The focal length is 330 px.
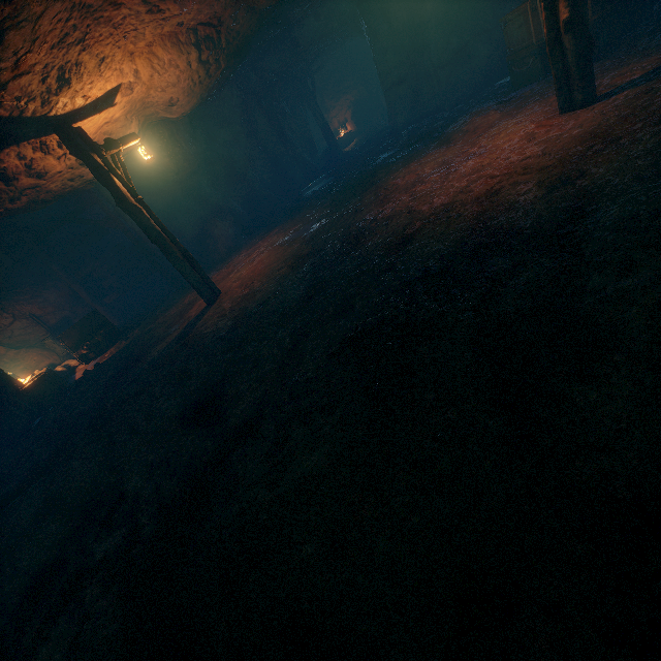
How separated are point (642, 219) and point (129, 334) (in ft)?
42.7

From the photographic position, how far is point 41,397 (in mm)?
9570

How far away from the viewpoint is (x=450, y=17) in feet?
38.1

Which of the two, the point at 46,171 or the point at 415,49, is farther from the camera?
the point at 415,49

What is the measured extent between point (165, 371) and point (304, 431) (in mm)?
4315

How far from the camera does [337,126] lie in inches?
926

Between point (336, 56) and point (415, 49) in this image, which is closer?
point (415, 49)

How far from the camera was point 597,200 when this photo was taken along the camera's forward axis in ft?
12.0

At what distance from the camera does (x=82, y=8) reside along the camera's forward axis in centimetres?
524

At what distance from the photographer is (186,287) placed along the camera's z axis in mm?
12781

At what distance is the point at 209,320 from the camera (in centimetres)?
779

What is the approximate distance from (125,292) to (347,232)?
441 inches

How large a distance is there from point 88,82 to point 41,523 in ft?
25.8

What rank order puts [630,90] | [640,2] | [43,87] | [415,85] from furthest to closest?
[415,85] → [640,2] → [43,87] → [630,90]

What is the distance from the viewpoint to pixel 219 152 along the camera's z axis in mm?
13961

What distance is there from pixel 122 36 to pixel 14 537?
9.00 metres

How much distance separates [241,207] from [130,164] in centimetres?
442

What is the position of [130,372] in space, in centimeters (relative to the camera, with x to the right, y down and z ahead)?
(-490, 103, 810)

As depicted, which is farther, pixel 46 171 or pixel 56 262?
pixel 56 262

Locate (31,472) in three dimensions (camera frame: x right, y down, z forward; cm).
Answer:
(-576, 274, 637)

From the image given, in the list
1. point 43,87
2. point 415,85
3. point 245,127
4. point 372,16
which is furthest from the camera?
point 245,127

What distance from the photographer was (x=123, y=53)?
23.4ft

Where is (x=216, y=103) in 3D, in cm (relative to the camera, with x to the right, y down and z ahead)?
(-457, -908, 1323)
